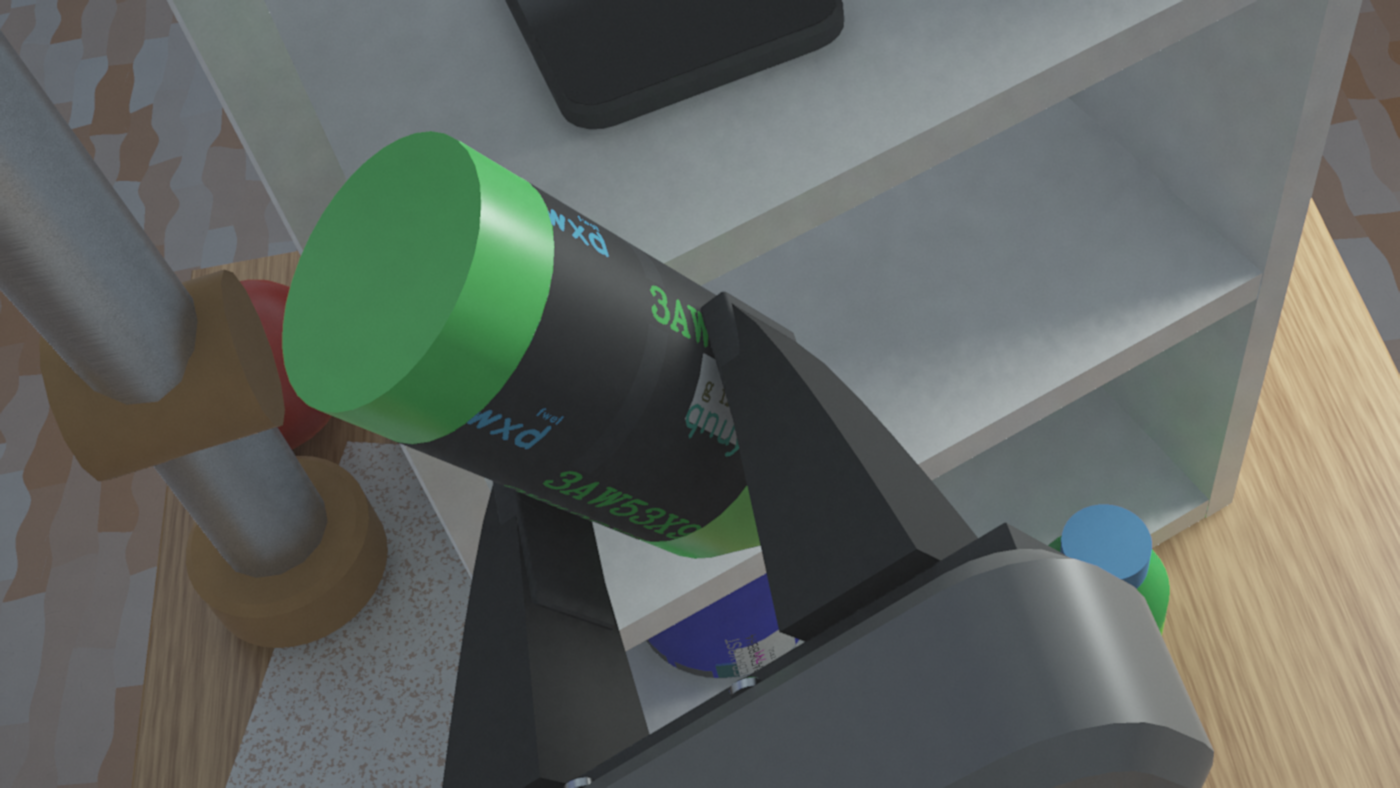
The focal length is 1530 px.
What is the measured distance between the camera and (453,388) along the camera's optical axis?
0.228 metres

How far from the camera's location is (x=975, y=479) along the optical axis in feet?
2.101

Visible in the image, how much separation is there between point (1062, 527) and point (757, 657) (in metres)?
0.138

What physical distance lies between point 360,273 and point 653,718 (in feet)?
1.268

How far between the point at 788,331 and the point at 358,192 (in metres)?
0.078

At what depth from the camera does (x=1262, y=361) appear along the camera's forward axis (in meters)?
0.553

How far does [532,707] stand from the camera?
0.249 m

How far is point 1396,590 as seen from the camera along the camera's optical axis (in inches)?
23.65

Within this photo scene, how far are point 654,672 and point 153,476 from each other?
1.411 m

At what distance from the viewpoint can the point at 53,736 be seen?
1.667m

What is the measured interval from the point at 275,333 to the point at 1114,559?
36.9 centimetres

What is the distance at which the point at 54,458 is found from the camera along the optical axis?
1901 mm

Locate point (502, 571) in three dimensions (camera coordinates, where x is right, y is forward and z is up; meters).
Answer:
(-0.035, 0.270, -0.031)

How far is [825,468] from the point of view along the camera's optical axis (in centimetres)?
22.7

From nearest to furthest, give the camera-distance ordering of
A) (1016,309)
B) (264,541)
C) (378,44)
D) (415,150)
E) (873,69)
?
(415,150)
(873,69)
(378,44)
(1016,309)
(264,541)

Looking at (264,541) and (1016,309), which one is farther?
(264,541)

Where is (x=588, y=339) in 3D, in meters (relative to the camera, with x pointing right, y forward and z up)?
(-0.017, 0.238, 0.008)

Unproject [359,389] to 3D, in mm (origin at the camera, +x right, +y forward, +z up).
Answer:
(-51, 229, 1)

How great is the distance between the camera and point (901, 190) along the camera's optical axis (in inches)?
21.72

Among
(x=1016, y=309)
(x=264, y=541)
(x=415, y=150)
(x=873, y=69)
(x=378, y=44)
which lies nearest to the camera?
(x=415, y=150)

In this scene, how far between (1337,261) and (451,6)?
0.456 m

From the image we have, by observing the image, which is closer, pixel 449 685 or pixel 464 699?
pixel 464 699

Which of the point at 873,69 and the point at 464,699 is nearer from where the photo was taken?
the point at 464,699
